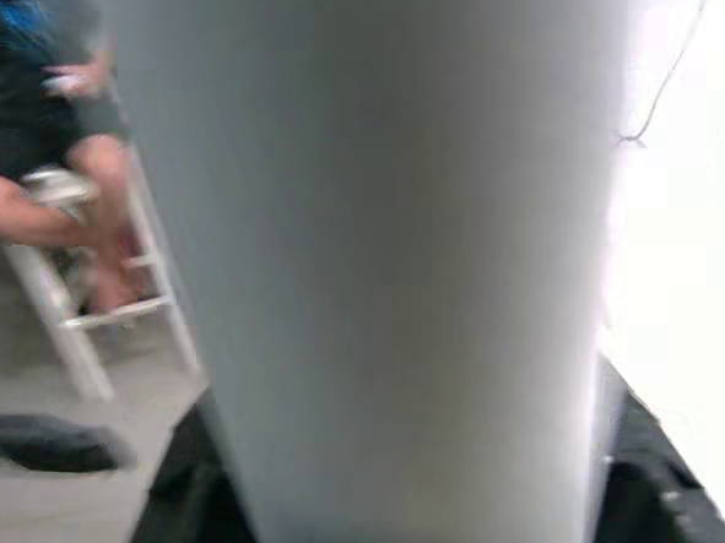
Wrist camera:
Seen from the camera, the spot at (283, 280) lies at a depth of 5.1 cm.
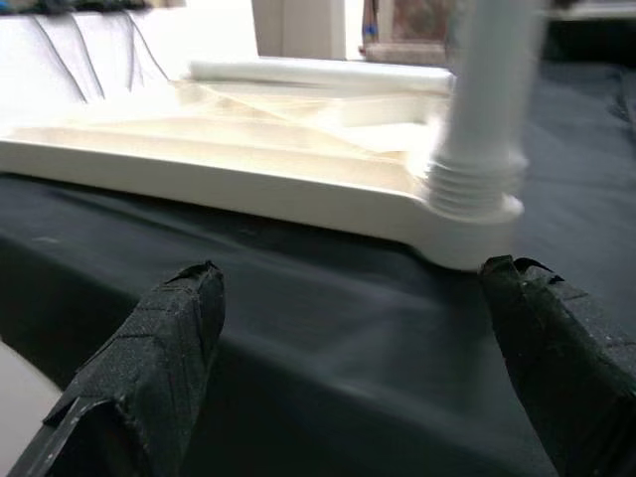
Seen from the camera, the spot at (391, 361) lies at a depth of 14.0 cm.
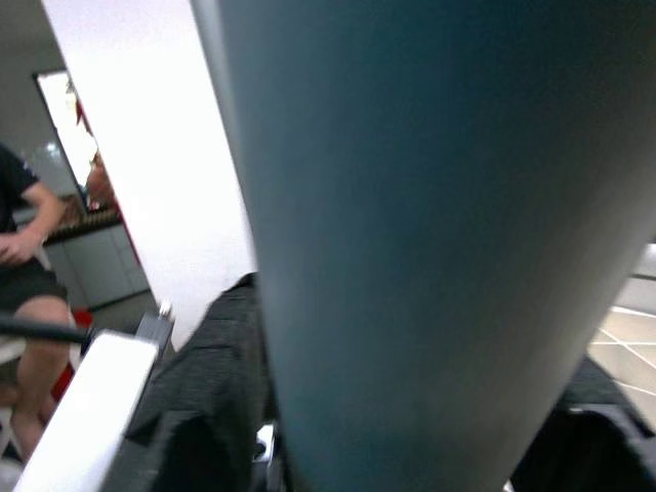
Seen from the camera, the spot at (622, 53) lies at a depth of 3.9 cm.
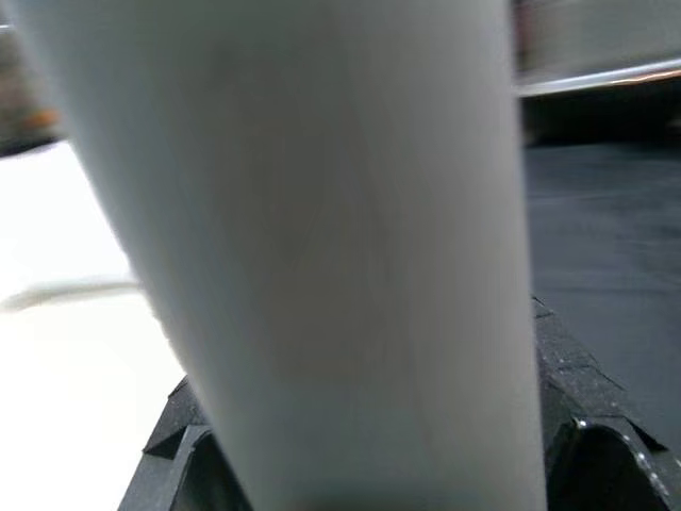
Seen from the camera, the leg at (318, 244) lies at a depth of 4.7 cm.
